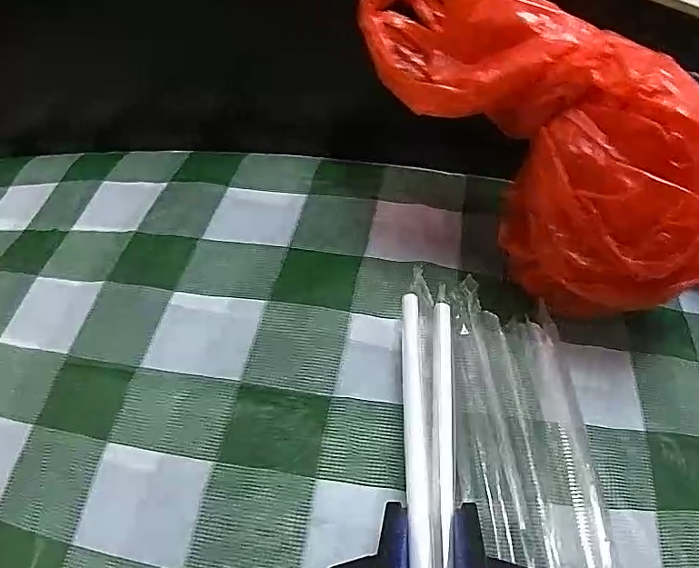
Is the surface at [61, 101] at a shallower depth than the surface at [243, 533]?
nope
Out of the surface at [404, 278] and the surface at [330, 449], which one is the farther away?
The surface at [404, 278], by depth.
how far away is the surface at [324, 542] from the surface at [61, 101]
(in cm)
About 23.3 cm.
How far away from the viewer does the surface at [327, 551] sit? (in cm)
Approximately 11.9 cm.
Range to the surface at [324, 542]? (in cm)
Approximately 12.1 cm.
